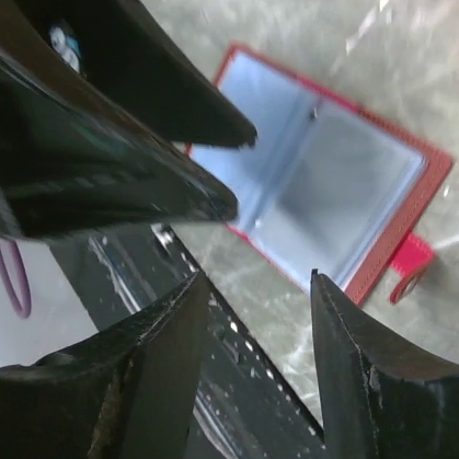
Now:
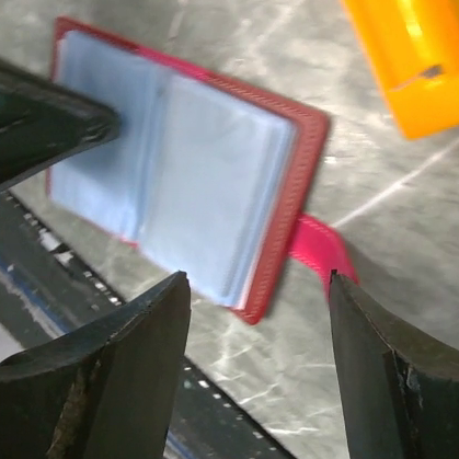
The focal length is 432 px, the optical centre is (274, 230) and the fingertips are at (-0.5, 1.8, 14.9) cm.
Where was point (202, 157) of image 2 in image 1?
[335, 172]
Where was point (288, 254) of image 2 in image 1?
[389, 264]
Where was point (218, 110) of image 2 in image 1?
[360, 137]
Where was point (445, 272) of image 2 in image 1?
out of view
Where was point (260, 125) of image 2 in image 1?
[394, 155]
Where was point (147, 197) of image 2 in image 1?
[271, 197]
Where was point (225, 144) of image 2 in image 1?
[359, 164]
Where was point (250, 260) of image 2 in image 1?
[356, 264]
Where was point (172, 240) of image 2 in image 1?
[286, 236]
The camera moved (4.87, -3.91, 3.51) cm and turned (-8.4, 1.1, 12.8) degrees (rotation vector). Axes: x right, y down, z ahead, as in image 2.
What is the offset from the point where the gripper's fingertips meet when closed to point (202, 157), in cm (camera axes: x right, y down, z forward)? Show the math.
In image 1: (335, 172)
Lens distortion: small
With the camera's turn undone = (335, 172) rotated by (8.4, -1.1, -12.8) degrees = (307, 95)
Disparity in x = 307 - 202 = 105 px
Pixels from centre = 307 - 274 = 33 px
Depth = (focal length * move right - pixels from centre * move ahead) / disparity = (432 * 4.87 - 33 * 3.51) / 105 = (2103.84 - 115.83) / 105 = 1988.01 / 105 = 18.9 cm
Right of the camera = (x - centre x) * depth / focal length = (202 - 274) * 18.9 / 432 = -3.1 cm
Down from the camera = (y - centre y) * depth / focal length = (157 - 230) * 18.9 / 432 = -3.2 cm
From the fingertips = (right, down, depth) - fingertips = (-3.1, -3.2, 18.9) - (-0.5, 1.8, 14.9) = (-2.6, -5.0, 4.0) cm
Between the fingers? no
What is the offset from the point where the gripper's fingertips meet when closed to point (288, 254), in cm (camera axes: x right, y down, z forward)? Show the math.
In image 1: (389, 264)
Lens distortion: small
With the camera's turn undone = (389, 264) rotated by (8.4, -1.1, -12.8) degrees = (378, 176)
Disparity in x = 378 - 288 = 90 px
Pixels from centre = 378 - 274 = 104 px
Depth = (focal length * move right - pixels from centre * move ahead) / disparity = (432 * 4.87 - 104 * 3.51) / 90 = (2103.84 - 365.04) / 90 = 1738.8 / 90 = 19.3 cm
Right of the camera = (x - centre x) * depth / focal length = (288 - 274) * 19.3 / 432 = 0.6 cm
Down from the camera = (y - centre y) * depth / focal length = (254 - 230) * 19.3 / 432 = 1.1 cm
From the fingertips = (right, down, depth) - fingertips = (0.6, 1.1, 19.3) - (-0.5, 1.8, 14.9) = (1.1, -0.7, 4.4) cm
Between the fingers? no
